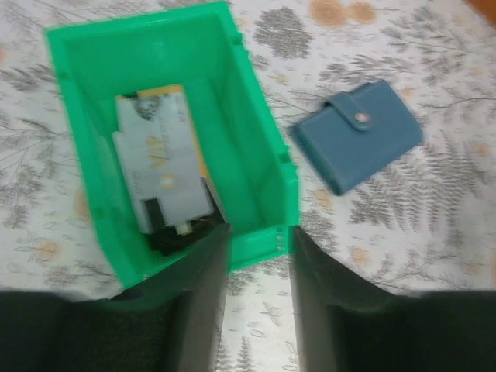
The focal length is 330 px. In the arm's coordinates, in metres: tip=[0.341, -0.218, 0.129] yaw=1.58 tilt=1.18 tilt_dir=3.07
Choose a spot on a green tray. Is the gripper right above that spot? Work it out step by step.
Green tray: at (173, 46)
Going straight down, the gripper lands at: (239, 250)
Error right in the picture ≈ -0.056 m
Error up in the picture ≈ 0.150 m
Picture right, in the arm's axes = (cos(yaw), sin(yaw)) = (cos(1.58), sin(1.58)) = (-0.009, 1.000)
Picture up, in the arm's axes = (-sin(yaw), cos(yaw)) = (-1.000, -0.009)
Move = error right × picture right + error up × picture up = -0.056 × (-0.009, 1.000) + 0.150 × (-1.000, -0.009) = (-0.149, -0.057) m
New position = tip + move = (0.341, -0.218) + (-0.149, -0.057) = (0.192, -0.275) m
Distance to move = √((-0.149)² + (-0.057)²) = 0.160 m
Lined up (within 0.02 m)? 0.160 ≥ 0.02, so no
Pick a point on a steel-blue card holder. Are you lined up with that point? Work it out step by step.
Steel-blue card holder: at (360, 133)
Going straight down, the gripper lands at: (239, 250)
Error right in the picture ≈ 0.106 m
Error up in the picture ≈ 0.107 m
Picture right, in the arm's axes = (cos(yaw), sin(yaw)) = (cos(1.58), sin(1.58)) = (-0.009, 1.000)
Picture up, in the arm's axes = (-sin(yaw), cos(yaw)) = (-1.000, -0.009)
Move = error right × picture right + error up × picture up = 0.106 × (-0.009, 1.000) + 0.107 × (-1.000, -0.009) = (-0.108, 0.105) m
New position = tip + move = (0.341, -0.218) + (-0.108, 0.105) = (0.233, -0.113) m
Distance to move = √((-0.108)² + 0.105²) = 0.151 m
Lined up (within 0.02 m)? 0.151 ≥ 0.02, so no
